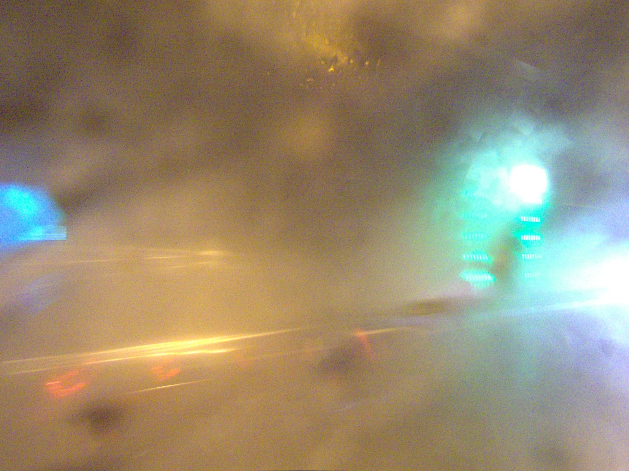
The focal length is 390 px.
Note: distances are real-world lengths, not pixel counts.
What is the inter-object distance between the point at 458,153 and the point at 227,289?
28.2 ft

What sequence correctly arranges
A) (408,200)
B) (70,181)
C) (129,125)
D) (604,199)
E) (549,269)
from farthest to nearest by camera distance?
(604,199) → (549,269) → (408,200) → (129,125) → (70,181)

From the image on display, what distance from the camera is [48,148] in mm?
5114

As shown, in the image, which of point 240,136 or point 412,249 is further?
point 412,249

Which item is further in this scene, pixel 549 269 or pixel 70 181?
pixel 549 269

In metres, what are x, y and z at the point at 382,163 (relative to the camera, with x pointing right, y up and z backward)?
(1.42, 1.46, -8.14)

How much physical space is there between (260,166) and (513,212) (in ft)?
24.6

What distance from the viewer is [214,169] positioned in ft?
20.8

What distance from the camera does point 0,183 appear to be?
16.1 ft

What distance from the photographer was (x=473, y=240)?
10.7 metres

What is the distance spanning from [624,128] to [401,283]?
907 cm

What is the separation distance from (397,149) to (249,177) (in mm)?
3411

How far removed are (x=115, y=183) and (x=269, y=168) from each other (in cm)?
249

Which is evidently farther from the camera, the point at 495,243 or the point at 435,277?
the point at 495,243

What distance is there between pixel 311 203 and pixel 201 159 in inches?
86.4

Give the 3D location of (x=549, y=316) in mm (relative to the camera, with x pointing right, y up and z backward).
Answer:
(5045, -1678, -8420)

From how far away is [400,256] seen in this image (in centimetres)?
854

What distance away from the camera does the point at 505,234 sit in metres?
10.5

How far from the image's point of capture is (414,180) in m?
8.76

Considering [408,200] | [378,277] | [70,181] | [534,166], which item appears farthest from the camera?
[534,166]

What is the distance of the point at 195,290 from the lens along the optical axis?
2674mm

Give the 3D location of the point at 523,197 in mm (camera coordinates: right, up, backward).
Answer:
(5643, 997, -10591)

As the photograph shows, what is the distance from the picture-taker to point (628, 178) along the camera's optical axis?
13.9 metres
